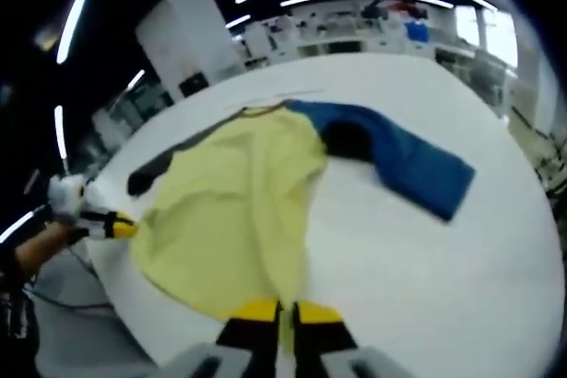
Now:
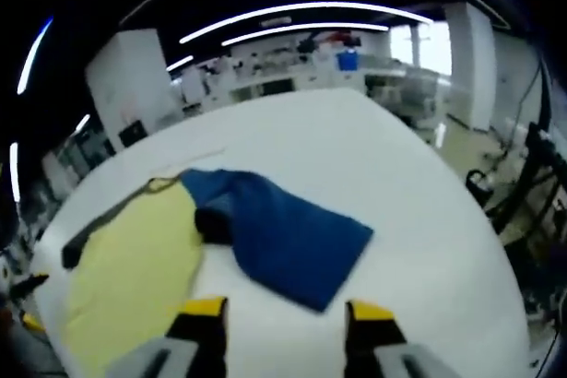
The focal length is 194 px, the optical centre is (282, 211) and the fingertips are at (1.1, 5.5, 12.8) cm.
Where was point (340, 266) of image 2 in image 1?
[456, 190]
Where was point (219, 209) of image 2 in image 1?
[359, 124]
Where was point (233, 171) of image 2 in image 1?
[341, 104]
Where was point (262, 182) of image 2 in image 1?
[377, 115]
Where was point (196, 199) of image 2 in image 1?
[310, 120]
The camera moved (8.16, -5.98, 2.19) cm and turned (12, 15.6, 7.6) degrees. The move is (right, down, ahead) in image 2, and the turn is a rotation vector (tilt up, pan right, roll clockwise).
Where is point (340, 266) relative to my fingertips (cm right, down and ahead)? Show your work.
Same point in image 1: (456, 190)
Lens distortion: too large to triangulate
Estimated depth: about 16.4 cm
Right of the camera: about 5.2 cm
Down from the camera: about 5.0 cm
From the fingertips = (right, down, depth) - fingertips = (5.2, 5.0, 16.4) - (1.1, 5.5, 12.8) = (4.1, -0.5, 3.6) cm
Would closing now pinch that exact spot? no
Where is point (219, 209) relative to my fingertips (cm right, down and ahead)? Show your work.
Same point in image 1: (359, 124)
Lens distortion: too large to triangulate
Estimated depth: about 19.6 cm
Right of the camera: about -6.6 cm
Down from the camera: about -0.1 cm
From the fingertips = (right, down, depth) - fingertips = (-6.6, -0.1, 19.6) - (1.1, 5.5, 12.8) = (-7.7, -5.6, 6.8) cm
Would closing now pinch that exact spot? no
